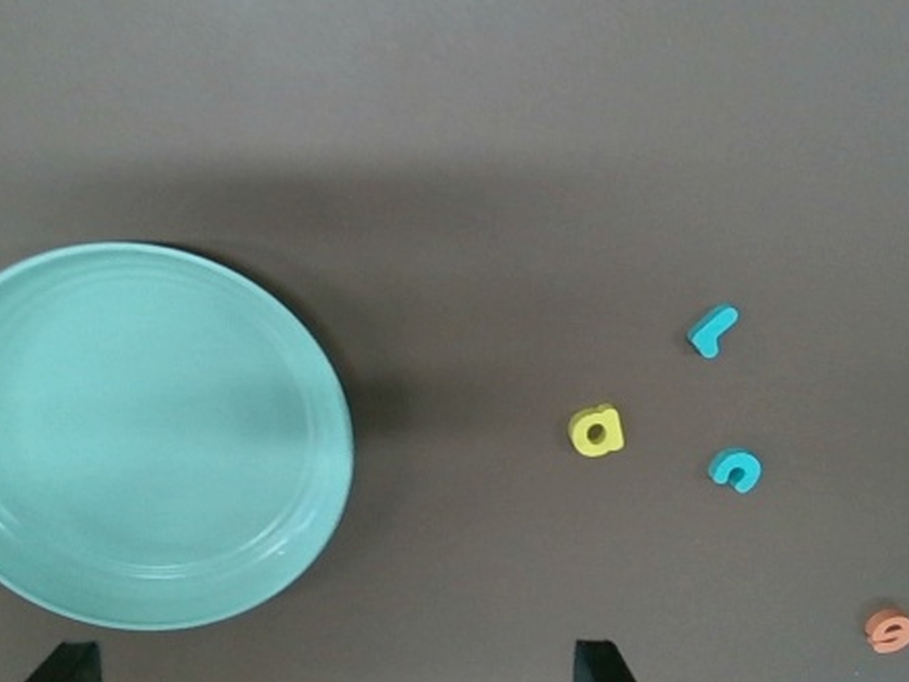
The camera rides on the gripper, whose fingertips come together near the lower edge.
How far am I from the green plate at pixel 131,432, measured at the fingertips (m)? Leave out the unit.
0.253
